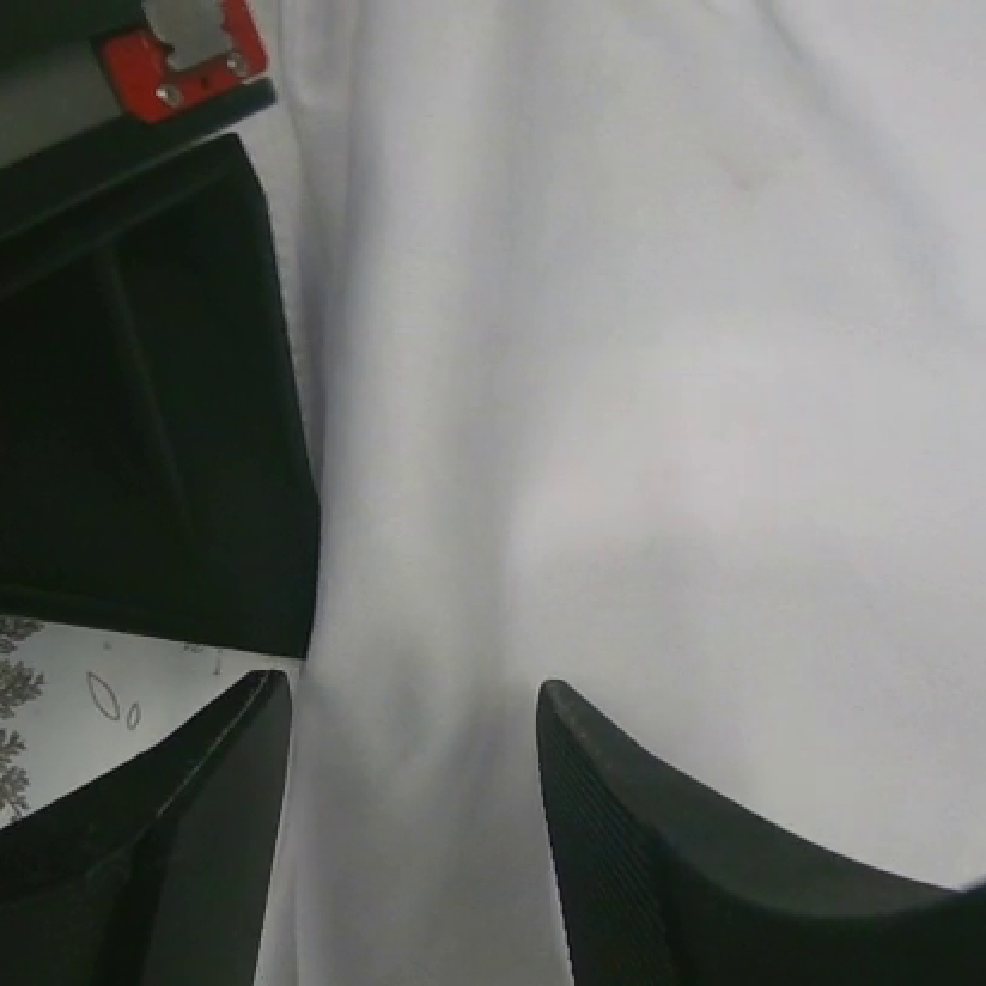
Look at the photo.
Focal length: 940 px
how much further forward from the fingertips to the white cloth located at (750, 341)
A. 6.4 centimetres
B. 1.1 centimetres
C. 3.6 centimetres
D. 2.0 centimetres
A
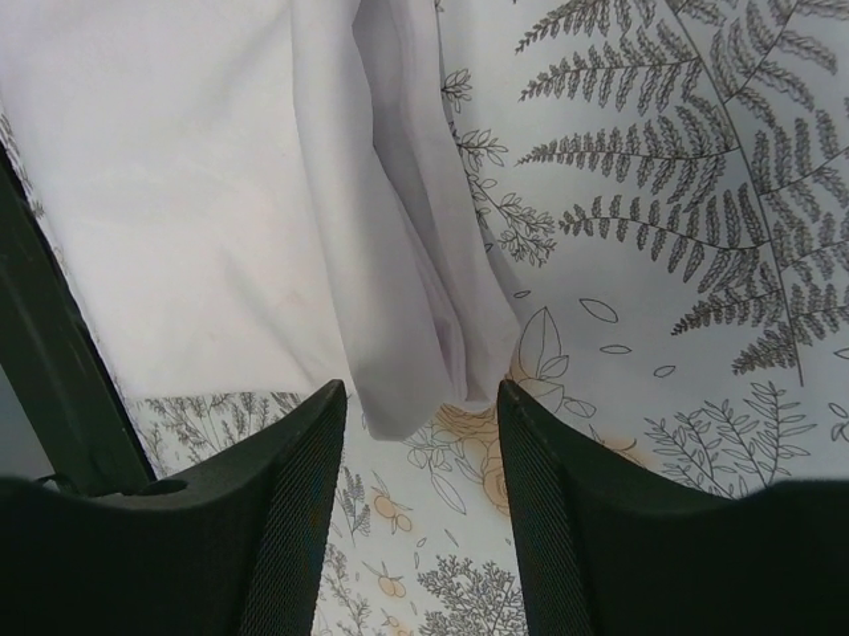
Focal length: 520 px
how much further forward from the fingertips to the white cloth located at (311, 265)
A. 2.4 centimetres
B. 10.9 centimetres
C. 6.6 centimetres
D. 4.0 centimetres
C
